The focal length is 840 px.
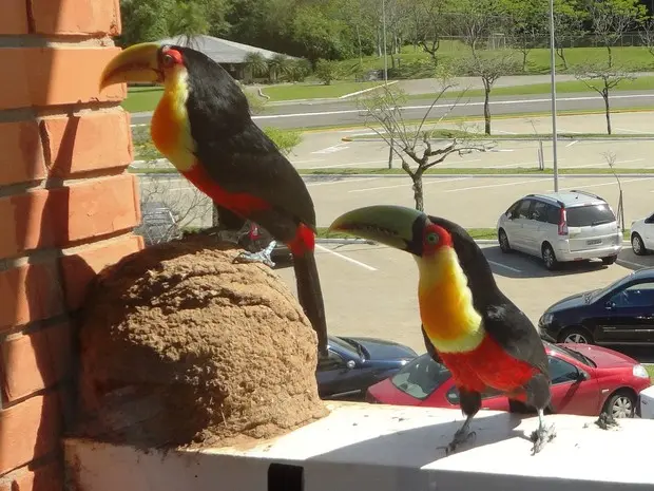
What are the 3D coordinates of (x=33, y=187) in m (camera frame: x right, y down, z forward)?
(-0.63, -0.12, 1.81)

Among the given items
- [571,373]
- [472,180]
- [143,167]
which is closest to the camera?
[571,373]

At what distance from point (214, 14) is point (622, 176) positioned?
37.1 feet

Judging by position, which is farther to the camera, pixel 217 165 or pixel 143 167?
pixel 143 167

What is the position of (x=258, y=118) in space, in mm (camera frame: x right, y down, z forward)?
(-2484, -4622, 30781)

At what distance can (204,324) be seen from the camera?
6.09ft

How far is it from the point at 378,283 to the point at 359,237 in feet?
41.0

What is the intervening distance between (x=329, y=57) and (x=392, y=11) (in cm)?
646

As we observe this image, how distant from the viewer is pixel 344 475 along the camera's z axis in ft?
5.56

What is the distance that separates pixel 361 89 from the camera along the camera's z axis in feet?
123

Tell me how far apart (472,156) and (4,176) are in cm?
2547

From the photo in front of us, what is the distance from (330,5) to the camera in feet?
111

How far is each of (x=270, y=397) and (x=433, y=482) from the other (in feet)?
1.45

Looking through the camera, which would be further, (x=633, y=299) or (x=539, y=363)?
(x=633, y=299)

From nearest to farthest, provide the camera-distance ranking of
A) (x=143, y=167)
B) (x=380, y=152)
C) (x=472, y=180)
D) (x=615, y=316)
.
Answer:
(x=615, y=316), (x=143, y=167), (x=472, y=180), (x=380, y=152)

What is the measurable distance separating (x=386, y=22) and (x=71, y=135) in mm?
35729

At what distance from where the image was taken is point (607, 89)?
95.1 ft

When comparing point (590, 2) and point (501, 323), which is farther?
point (590, 2)

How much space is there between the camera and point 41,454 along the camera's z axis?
72.1 inches

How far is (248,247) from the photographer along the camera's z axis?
2.15 meters

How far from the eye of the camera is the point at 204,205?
11789mm

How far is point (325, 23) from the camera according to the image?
36594 millimetres

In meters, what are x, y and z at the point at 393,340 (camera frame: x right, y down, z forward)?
(0.90, 1.28, 11.34)
